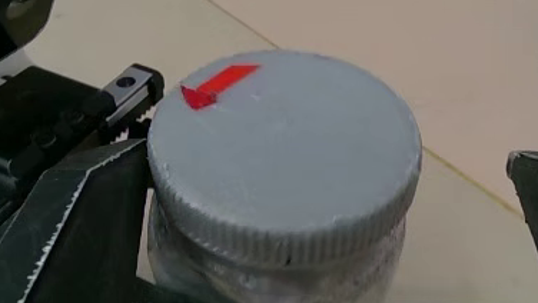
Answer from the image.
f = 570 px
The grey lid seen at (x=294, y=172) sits 0.10 metres from the camera.
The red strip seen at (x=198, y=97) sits 0.10 metres from the camera.
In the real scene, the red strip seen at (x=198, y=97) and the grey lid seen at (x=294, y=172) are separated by 0.02 metres, point to point.
